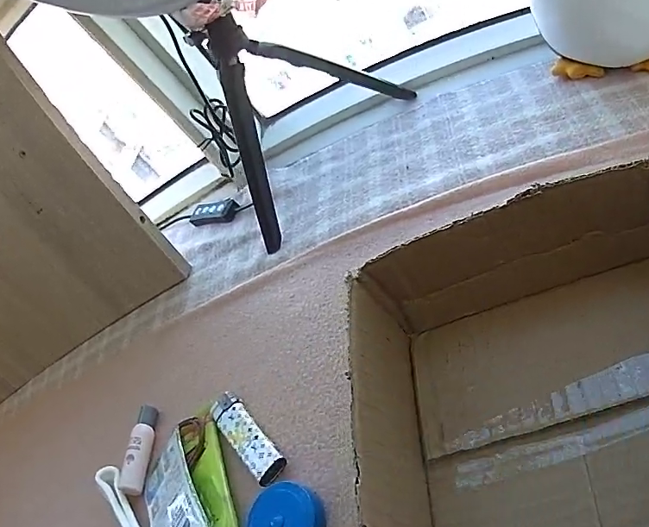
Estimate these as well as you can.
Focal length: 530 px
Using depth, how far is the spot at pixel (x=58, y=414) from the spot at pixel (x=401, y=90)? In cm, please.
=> My estimate is 48.2 centimeters.
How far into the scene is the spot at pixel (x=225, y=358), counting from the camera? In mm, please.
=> Looks like 395 millimeters.
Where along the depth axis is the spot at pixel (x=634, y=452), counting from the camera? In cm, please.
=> 18.8 centimeters.
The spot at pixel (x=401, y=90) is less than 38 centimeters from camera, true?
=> no
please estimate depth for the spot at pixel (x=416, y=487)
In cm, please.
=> Looks like 22.4 centimeters.
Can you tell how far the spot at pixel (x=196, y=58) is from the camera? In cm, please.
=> It's roughly 48.9 centimeters from the lens.
